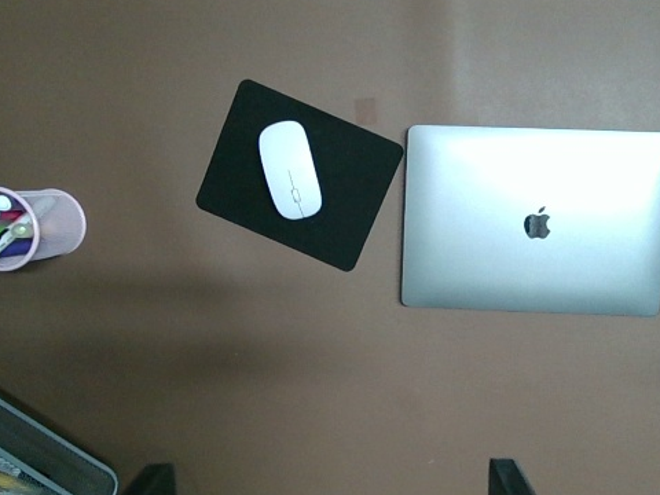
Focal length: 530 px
distance from camera to pixel (189, 158) in centimeters? Number only. 65.3
Work out how far pixel (189, 158) is from pixel (167, 318). Use centimeters. Number only. 19.9
What depth does the camera see pixel (465, 138) at in centimeters? Number only. 60.1
what is distance of pixel (514, 327) to the camera
Use centimeters. Number only. 62.1
Can you measure pixel (553, 371) to pixel (465, 138) in centimeters? Number only. 29.9
What's the depth to pixel (553, 371) in centimeters? Number only. 62.1
